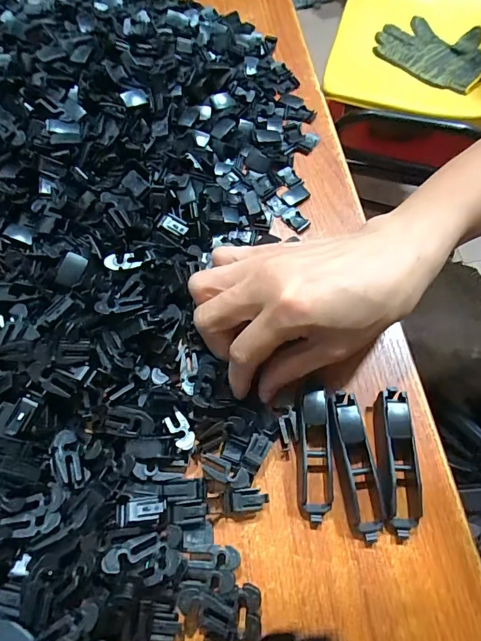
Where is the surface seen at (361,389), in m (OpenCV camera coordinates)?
(0.074, 0.042, 0.244)

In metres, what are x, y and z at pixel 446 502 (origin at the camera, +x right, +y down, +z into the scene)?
(0.112, 0.099, 0.218)

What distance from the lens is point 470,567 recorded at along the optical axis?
205 millimetres

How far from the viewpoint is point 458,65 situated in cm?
68.3

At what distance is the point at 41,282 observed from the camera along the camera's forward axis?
0.238 metres

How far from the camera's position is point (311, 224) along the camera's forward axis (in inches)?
11.40

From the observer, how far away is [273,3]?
39.7 centimetres

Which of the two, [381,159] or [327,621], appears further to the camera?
[381,159]

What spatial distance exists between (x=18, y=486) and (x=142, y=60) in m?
0.306

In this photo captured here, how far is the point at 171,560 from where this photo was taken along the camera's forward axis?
0.191 meters

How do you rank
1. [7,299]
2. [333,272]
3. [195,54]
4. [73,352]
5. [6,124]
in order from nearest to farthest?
[333,272], [73,352], [7,299], [6,124], [195,54]

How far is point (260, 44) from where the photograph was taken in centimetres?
35.7

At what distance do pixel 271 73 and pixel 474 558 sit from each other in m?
0.373

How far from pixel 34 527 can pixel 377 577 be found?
170mm

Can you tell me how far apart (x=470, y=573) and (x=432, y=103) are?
2.150 ft

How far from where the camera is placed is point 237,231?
0.284 m

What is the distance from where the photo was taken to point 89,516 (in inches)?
7.72

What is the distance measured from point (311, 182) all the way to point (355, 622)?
0.274 meters

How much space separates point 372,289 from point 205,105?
22.0cm

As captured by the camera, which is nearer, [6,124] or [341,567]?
[341,567]

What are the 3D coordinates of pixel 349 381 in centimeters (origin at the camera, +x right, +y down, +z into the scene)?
(6.7, 3.8, 24.7)

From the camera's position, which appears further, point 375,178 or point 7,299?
point 375,178

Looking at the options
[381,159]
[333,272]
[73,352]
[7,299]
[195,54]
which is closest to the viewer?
[333,272]
